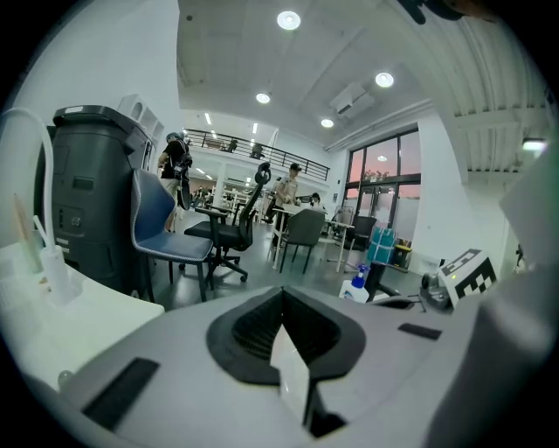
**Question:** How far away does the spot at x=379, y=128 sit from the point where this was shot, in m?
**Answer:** about 3.399 meters

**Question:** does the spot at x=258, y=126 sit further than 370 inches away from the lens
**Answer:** no

